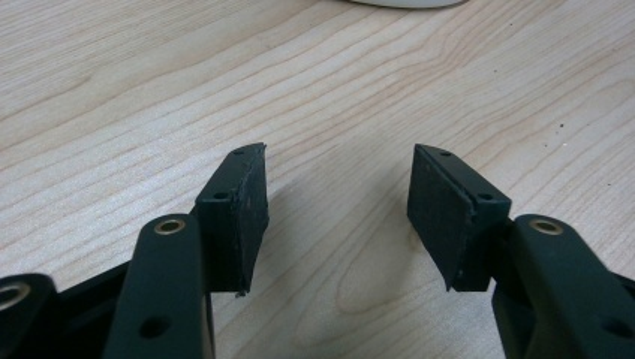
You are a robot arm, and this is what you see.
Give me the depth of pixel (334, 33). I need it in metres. I'd estimate 0.147 m.
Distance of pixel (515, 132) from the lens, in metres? It's roughly 0.125 m from the lens.
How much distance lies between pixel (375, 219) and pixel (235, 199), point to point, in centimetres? Around 5.4 cm, point to point.
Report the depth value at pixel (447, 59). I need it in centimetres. Around 14.2 cm.
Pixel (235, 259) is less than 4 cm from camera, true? No
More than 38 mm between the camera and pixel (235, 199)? Yes
